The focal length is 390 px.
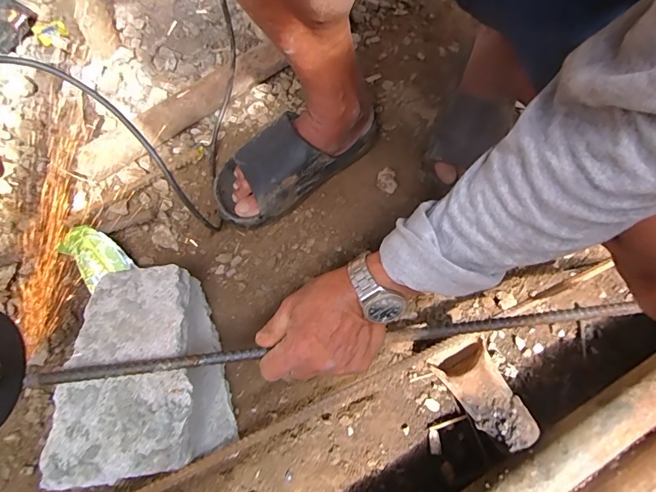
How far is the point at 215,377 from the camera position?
42.5 cm

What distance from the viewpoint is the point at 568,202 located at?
0.800ft

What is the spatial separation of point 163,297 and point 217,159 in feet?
0.832

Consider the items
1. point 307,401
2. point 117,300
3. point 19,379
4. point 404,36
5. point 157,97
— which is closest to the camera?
point 19,379

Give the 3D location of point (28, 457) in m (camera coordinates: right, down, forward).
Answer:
(-0.329, 0.232, 0.403)

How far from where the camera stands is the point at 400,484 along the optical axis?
1.333ft

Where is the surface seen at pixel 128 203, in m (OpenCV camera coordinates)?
(-0.276, -0.059, 0.525)

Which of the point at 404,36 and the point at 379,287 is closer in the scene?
the point at 379,287

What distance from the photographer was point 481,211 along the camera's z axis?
10.99 inches

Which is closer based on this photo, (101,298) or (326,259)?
(101,298)

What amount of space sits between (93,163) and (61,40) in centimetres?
31.0

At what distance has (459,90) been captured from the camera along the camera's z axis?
556 millimetres

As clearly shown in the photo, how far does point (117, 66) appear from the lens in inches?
24.23

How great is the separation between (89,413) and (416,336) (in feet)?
1.013

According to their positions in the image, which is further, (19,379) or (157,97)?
(157,97)

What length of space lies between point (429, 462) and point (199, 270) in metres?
0.355

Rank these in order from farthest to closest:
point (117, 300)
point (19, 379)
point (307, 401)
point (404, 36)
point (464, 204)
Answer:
1. point (404, 36)
2. point (307, 401)
3. point (117, 300)
4. point (19, 379)
5. point (464, 204)

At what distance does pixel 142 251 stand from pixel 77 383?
20.5cm

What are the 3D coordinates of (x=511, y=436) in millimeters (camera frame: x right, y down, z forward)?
(181, 189, 387)

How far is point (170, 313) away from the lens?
381 millimetres

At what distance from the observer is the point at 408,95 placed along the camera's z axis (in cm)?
65.5

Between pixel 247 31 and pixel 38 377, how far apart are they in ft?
1.994

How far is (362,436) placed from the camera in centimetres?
42.0
